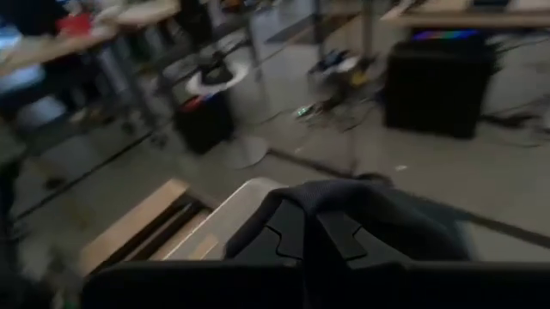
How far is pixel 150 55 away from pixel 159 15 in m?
0.39

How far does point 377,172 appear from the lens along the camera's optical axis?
1750mm

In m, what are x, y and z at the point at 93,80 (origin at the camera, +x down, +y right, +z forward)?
(-0.672, -1.619, 2.441)

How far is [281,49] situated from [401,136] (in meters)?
2.38

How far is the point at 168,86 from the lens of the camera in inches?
92.77

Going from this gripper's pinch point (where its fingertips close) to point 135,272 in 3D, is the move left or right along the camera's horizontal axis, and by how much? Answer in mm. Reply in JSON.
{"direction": "left", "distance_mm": 28}

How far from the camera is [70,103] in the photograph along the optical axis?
8.162ft

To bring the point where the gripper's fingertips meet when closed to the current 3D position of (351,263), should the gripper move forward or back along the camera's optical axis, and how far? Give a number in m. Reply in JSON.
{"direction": "back", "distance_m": 0.052}

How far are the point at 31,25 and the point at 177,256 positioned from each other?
8.122 feet

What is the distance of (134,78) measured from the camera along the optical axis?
2.30 meters

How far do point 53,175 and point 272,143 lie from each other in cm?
181.9

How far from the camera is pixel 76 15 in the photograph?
2.00m

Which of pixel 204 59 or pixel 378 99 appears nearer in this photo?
pixel 204 59

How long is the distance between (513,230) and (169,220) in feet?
5.00

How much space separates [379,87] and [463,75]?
3.322 feet

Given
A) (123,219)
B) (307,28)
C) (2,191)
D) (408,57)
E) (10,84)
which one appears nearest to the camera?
(2,191)

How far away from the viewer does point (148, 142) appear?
2547mm

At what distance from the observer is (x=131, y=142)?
256.2 centimetres

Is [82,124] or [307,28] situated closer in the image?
[82,124]

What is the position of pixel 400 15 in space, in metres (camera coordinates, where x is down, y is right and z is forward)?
(-0.906, 0.799, 1.781)

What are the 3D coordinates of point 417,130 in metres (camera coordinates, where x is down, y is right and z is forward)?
(-0.182, 0.985, 1.935)

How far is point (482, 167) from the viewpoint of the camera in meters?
1.62

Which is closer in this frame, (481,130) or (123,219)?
(123,219)

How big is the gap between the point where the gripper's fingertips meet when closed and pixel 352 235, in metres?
0.04

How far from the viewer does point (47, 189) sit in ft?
7.31

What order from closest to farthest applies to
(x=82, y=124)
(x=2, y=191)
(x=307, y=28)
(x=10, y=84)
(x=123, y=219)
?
(x=2, y=191)
(x=123, y=219)
(x=10, y=84)
(x=82, y=124)
(x=307, y=28)

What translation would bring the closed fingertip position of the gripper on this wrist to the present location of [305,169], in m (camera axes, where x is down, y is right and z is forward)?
(0.073, 0.190, 1.799)
